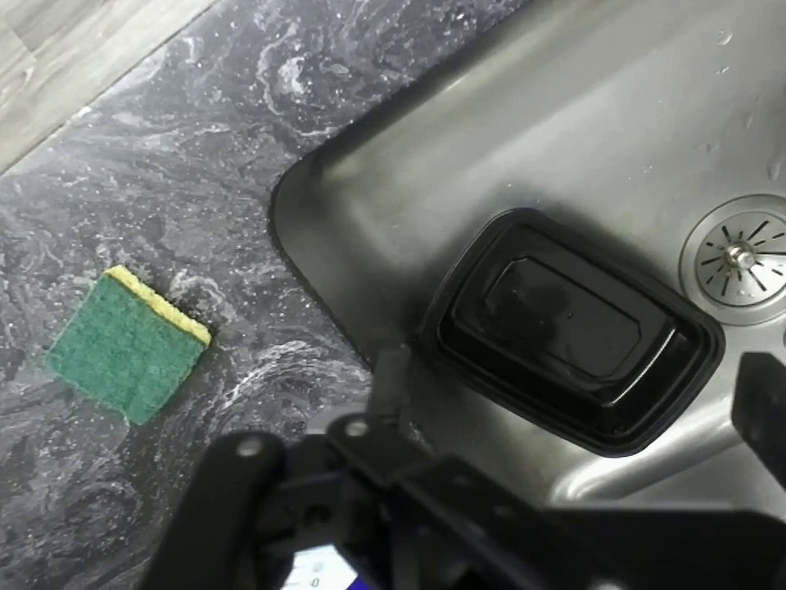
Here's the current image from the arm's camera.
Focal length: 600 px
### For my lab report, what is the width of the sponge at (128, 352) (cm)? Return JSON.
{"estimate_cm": 7}

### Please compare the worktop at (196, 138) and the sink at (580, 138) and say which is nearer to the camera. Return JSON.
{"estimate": "worktop"}

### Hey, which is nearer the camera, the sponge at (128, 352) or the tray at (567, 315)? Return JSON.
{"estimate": "sponge"}

